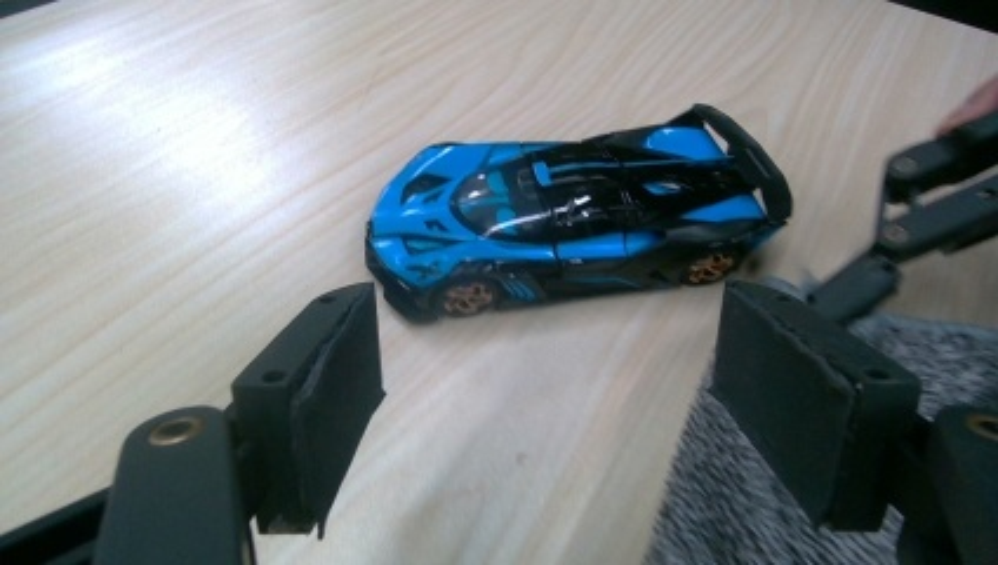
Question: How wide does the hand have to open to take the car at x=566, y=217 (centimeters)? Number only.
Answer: 5.8

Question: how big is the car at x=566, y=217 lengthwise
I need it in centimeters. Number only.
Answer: 15.3

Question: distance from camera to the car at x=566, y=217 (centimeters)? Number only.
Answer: 17.7

